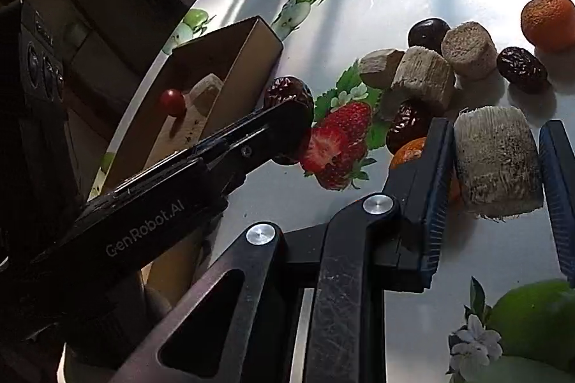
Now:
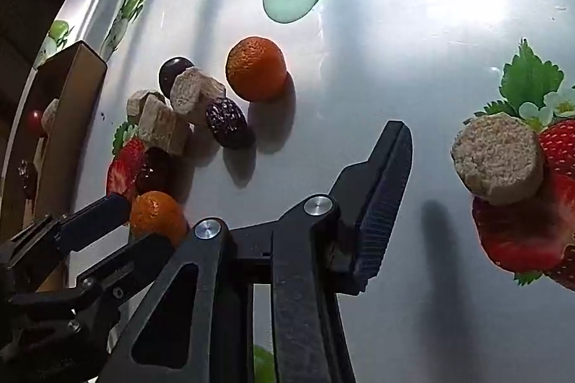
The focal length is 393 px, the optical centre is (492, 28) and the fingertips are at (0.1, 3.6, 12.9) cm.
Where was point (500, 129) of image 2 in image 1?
out of view
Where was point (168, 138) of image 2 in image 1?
[442, 87]
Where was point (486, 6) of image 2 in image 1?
out of view
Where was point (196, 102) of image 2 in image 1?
[481, 52]
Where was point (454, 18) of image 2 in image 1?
out of view
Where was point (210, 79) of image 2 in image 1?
[489, 34]
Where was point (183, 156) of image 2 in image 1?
[448, 108]
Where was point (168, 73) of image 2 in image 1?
[425, 32]
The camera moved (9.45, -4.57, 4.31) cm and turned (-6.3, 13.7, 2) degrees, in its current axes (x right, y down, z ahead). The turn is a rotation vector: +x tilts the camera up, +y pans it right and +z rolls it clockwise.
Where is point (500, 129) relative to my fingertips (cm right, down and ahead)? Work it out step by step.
Match in image 1: out of view, so can't triangulate
Estimated depth ≈ 12.0 cm
Right of the camera = (x - centre x) * depth / focal length = (500 - 492) * 12.0 / 393 = 0.2 cm
Down from the camera = (y - centre y) * depth / focal length = (129 - 28) * 12.0 / 393 = 3.1 cm
Offset = (right, down, depth) - fingertips = (0.2, 3.1, 12.0) - (0.1, 3.6, 12.9) = (0.1, -0.5, -0.9) cm
Between the fingers? yes
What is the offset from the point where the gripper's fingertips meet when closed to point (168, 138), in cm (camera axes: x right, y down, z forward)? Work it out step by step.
Match in image 1: (442, 87)
Lens distortion: too large to triangulate
Estimated depth ≈ 14.3 cm
Right of the camera ≈ -16.6 cm
Down from the camera ≈ 5.7 cm
Offset = (right, down, depth) - fingertips = (-16.6, 5.7, 14.3) - (0.1, 3.6, 12.9) = (-16.7, 2.1, 1.4) cm
Between the fingers? no
